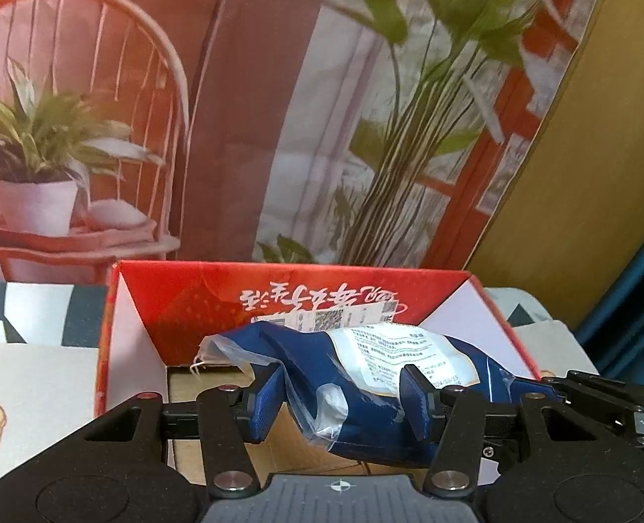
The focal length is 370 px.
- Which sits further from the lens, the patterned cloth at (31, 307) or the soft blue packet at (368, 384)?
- The patterned cloth.
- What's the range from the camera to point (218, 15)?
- About 31.7 centimeters.
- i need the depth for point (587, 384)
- About 17.2 centimeters.
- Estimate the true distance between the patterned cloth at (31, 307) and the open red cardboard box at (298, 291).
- About 30.0 centimeters.
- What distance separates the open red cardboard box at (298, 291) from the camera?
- About 28.2 centimeters.
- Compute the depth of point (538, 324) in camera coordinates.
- About 52.3 centimeters.
